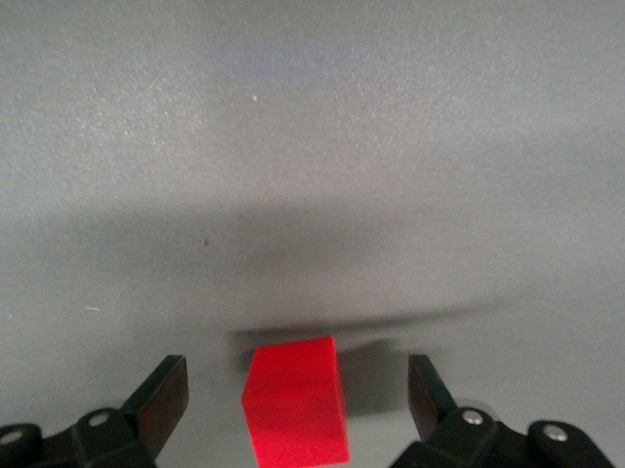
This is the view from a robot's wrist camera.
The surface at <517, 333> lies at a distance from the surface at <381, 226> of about 7.8 centimeters.
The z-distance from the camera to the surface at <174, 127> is 14.6 centimeters.
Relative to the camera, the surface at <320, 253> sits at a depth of 15.7 centimeters.
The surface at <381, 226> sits 15.5 centimeters from the camera.
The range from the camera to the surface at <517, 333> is 16.5 centimeters.
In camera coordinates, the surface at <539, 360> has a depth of 16.8 centimeters.
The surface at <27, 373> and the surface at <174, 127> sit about 13.0 centimeters from each other.
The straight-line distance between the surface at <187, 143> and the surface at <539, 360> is 17.8 centimeters.
